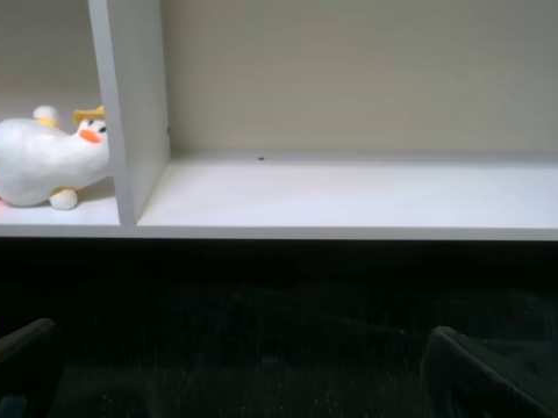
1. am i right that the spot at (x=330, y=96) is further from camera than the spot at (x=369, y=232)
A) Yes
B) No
A) Yes
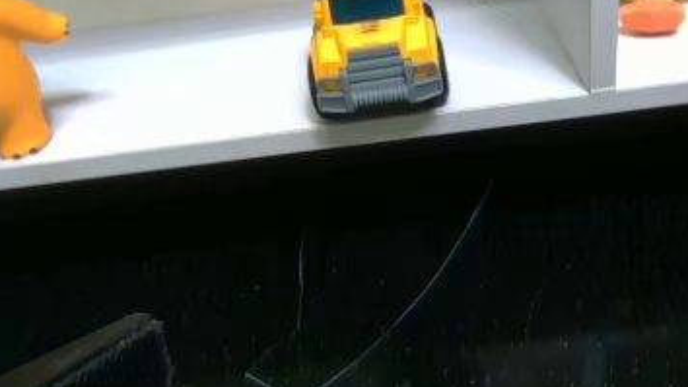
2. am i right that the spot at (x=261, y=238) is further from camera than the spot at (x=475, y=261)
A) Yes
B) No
A) Yes
